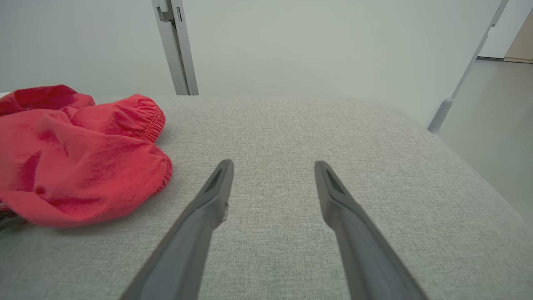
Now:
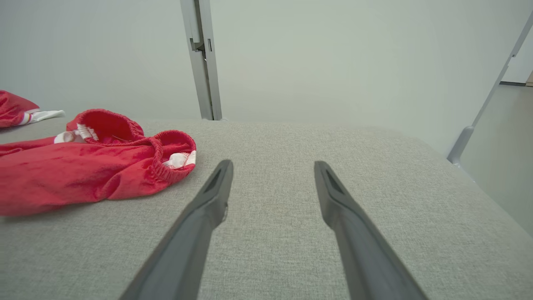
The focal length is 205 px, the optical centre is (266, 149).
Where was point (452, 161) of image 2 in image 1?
[432, 132]
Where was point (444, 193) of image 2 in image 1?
[419, 158]
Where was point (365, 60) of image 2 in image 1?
[346, 29]
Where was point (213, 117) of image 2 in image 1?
[188, 92]
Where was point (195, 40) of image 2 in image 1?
[163, 9]
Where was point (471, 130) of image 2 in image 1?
[450, 102]
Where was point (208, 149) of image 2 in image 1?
[175, 122]
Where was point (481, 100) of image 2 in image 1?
[461, 71]
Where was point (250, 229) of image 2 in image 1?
hidden
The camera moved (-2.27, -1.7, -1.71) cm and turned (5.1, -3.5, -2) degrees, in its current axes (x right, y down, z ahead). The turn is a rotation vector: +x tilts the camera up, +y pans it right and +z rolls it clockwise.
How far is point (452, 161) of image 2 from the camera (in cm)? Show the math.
Same point in image 1: (432, 132)
Lens distortion: too large to triangulate
Depth by eye ≈ 81.1 cm
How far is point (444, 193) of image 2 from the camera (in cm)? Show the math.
Same point in image 1: (419, 158)
Lens distortion: too large to triangulate
Depth by eye ≈ 27.0 cm
